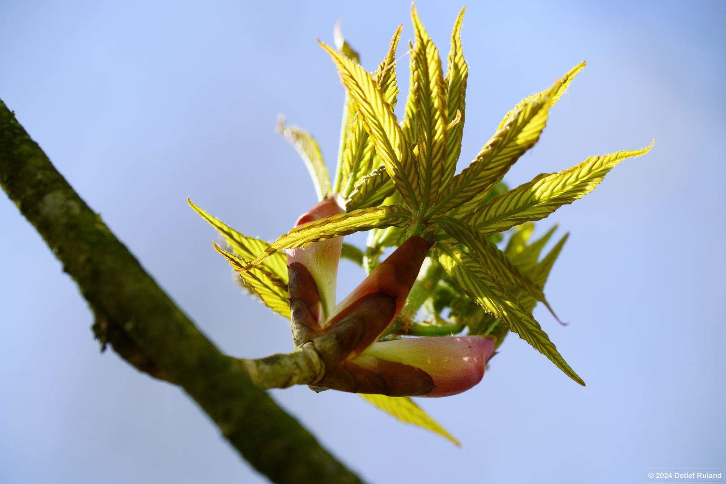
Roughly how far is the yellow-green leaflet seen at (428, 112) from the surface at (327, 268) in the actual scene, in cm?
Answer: About 4.0 centimeters
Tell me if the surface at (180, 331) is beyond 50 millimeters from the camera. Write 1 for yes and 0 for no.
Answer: 1
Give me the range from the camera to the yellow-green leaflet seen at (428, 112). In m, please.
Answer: About 0.121 meters
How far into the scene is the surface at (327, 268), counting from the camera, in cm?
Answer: About 13.4 centimeters
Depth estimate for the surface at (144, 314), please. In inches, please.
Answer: About 3.1 inches
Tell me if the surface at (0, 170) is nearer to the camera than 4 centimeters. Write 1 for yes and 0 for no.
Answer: 0
